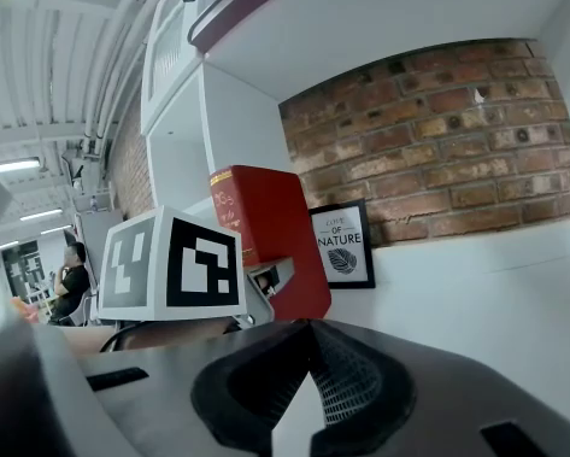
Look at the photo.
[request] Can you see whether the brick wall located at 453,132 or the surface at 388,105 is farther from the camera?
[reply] The surface at 388,105.
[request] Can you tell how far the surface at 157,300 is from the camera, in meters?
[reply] About 0.079 meters.
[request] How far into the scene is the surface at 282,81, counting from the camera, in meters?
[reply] About 0.357 meters.
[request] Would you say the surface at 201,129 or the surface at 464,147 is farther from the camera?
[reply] The surface at 201,129.
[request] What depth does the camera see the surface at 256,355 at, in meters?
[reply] About 0.066 meters.
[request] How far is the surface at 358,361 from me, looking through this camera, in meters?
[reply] About 0.060 meters.
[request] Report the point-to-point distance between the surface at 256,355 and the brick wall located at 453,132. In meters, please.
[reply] About 0.525 meters.
